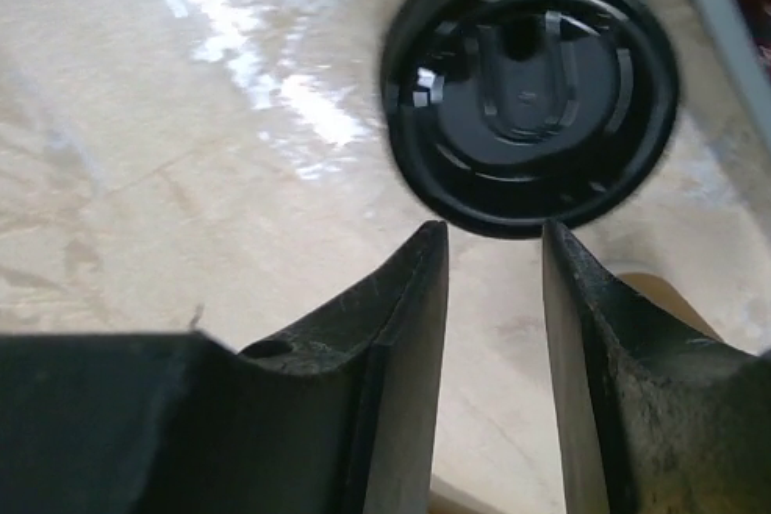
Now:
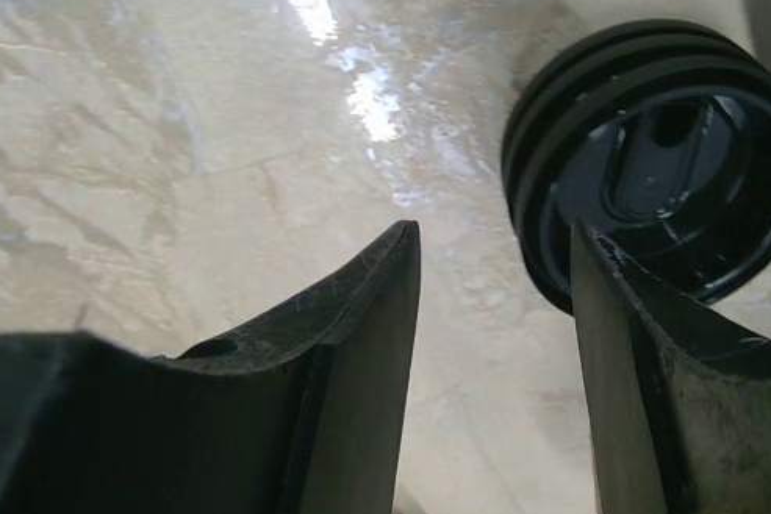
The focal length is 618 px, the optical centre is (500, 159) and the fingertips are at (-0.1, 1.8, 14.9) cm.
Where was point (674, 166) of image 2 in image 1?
[542, 77]
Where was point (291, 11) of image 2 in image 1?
[144, 15]
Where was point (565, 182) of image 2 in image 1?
[445, 116]
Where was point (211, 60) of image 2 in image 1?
[80, 80]
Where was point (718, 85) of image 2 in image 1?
out of view
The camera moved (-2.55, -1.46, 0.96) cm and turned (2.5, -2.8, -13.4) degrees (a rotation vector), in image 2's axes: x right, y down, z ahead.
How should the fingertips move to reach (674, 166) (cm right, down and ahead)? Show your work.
Same point in image 1: (542, 77)
Lens distortion: small
With the camera's turn undone = (542, 77) rotated by (-2.5, 2.8, 13.4) degrees = (587, 119)
Disparity in x = 587 - 674 = -87 px
Pixels from centre = 587 - 500 = 87 px
Depth = (focal length * move right - pixels from centre * move ahead) / disparity = (618 * (-2.55) - 87 * 0.96) / (-87) = (-1575.9 - 83.52) / (-87) = -1659.42 / (-87) = 19.1 cm
Right of the camera = (x - centre x) * depth / focal length = (674 - 500) * 19.1 / 618 = 5.4 cm
Down from the camera = (y - centre y) * depth / focal length = (166 - 159) * 19.1 / 618 = 0.2 cm
Offset = (right, down, depth) - fingertips = (5.4, 0.2, 19.1) - (-0.1, 1.8, 14.9) = (5.5, -1.6, 4.2) cm
Between the fingers? no
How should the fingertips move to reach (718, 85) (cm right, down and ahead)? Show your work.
Same point in image 1: out of view, so can't triangulate
Depth: about 15.7 cm
Right of the camera = (x - centre x) * depth / focal length = (718 - 500) * 15.7 / 618 = 5.5 cm
Down from the camera = (y - centre y) * depth / focal length = (85 - 159) * 15.7 / 618 = -1.9 cm
Offset = (right, down, depth) - fingertips = (5.5, -1.9, 15.7) - (-0.1, 1.8, 14.9) = (5.6, -3.7, 0.8) cm
Between the fingers? no
